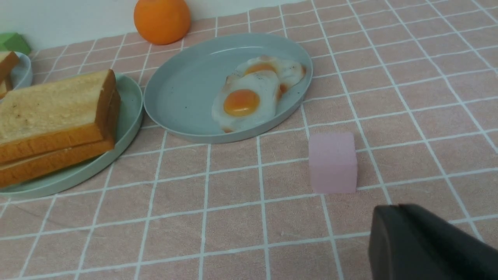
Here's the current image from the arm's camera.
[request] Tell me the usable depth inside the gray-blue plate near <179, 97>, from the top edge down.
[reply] About 0.016 m
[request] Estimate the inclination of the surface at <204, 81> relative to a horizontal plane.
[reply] About 1 degree
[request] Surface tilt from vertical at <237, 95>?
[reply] About 83 degrees
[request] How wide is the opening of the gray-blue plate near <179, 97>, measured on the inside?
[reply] About 0.173 m
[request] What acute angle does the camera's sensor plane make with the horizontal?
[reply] About 47 degrees
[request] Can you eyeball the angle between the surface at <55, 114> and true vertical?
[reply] About 84 degrees
